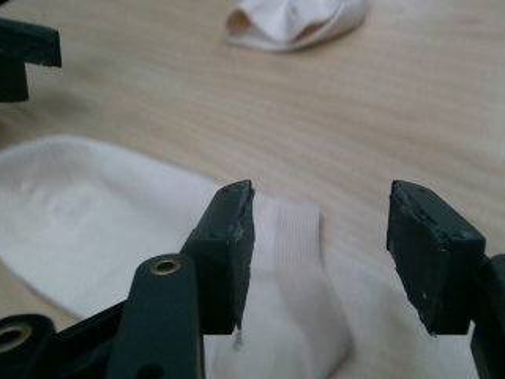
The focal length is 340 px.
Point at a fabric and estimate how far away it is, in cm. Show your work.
Position in the image: (270, 26)
Edges: (226, 26), (357, 26)
Size in the image = 357 − 226 = 131 px
Actual size ≈ 9.1 cm
Depth = focal length × actual size ÷ size in the image = 340 × 9.1 ÷ 131 = 23.6 cm
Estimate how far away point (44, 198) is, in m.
0.193
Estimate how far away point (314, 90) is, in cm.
20.3
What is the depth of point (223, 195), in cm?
9.6
